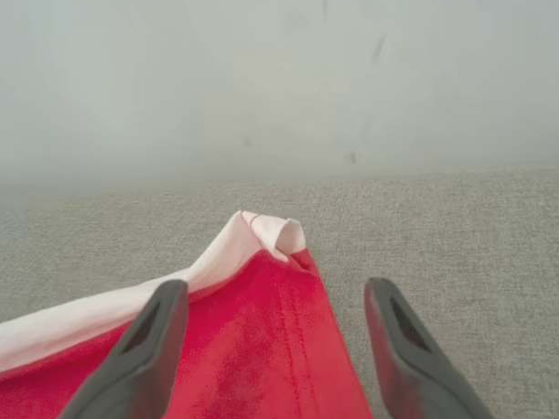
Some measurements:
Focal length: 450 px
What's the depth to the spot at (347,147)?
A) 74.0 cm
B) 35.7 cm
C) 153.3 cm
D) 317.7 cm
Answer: B)
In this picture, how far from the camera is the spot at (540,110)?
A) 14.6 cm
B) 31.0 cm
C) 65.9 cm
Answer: B)
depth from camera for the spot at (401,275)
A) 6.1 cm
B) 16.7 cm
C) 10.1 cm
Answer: B)
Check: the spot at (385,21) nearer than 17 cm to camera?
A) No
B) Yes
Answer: A)
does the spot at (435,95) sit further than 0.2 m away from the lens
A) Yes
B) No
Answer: A)
